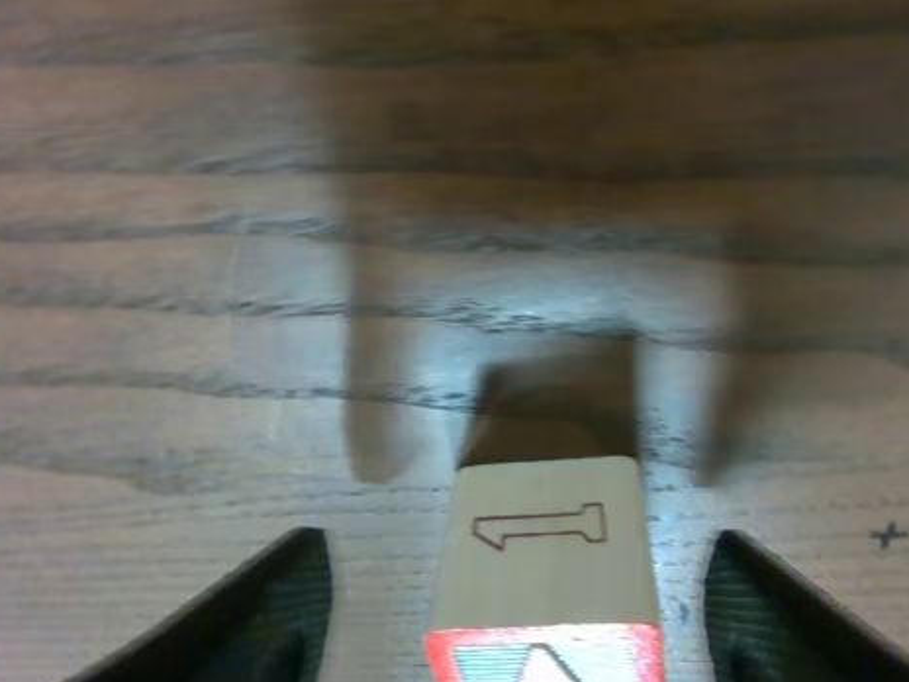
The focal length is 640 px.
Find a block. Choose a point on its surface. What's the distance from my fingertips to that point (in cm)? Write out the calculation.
Where the fingertips would meet: pixel (505, 561), depth ≈ 9.5 cm
Block: pixel (543, 620), depth ≈ 7.7 cm
Forward = object depth − fingertip depth = 7.7 − 9.5 = -1.8 cm
Right of the fingertips ≈ 0.5 cm
Down from the fingertips ≈ 0.1 cm
Straight-line distance = √(forward² + right² + down²) = √((-1.8)² + 0.5² + 0.1²) = 1.9 cm
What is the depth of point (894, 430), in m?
0.10
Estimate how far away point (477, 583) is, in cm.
8.3
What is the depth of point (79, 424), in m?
0.10
